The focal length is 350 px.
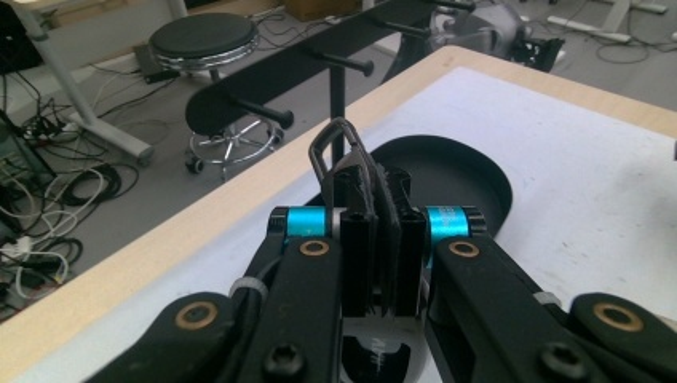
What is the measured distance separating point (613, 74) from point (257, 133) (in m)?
2.237

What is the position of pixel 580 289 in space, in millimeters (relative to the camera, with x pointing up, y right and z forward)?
(-85, 209, 298)

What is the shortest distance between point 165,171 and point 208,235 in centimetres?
107.9

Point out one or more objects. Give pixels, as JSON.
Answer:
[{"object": "thin dark metal ring", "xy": [340, 147]}]

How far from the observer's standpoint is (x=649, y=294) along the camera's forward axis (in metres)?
0.294

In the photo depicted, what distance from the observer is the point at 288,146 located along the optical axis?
0.464m

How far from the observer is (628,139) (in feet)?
1.461

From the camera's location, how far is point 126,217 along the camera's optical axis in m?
1.145

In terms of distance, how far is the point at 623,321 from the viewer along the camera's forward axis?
0.058 metres

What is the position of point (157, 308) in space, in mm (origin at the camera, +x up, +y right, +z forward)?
(-98, -152, 289)

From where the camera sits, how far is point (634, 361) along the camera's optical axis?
1.98 inches

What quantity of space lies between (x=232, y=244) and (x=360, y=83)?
1.571 meters

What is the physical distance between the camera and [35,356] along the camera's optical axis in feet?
0.888

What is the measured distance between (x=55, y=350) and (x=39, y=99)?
1.776 m

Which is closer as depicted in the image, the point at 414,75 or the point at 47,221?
the point at 414,75

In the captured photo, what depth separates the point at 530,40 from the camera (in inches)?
76.88

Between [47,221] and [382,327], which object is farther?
[47,221]
